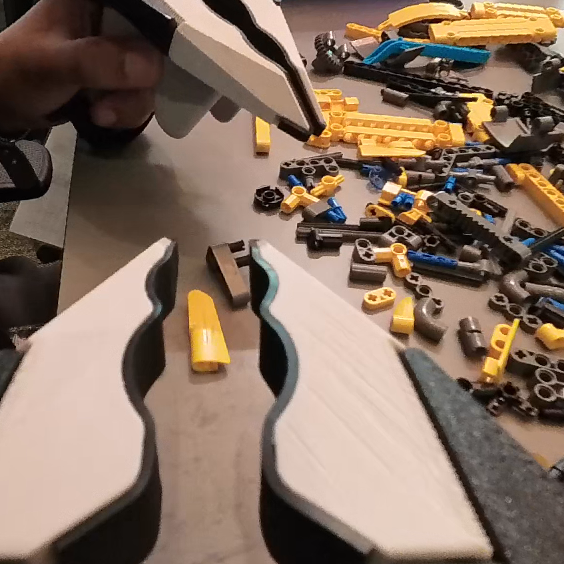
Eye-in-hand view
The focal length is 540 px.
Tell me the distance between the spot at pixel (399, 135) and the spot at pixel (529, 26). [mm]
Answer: approx. 185 millimeters
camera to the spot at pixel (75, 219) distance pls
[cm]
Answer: approx. 26.6 centimeters
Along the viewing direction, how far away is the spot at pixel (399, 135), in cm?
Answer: approx. 33.8 centimeters
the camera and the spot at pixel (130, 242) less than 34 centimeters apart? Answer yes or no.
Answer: yes
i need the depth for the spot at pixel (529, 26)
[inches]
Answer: approx. 17.2 inches
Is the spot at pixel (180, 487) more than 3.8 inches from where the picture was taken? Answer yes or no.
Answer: yes
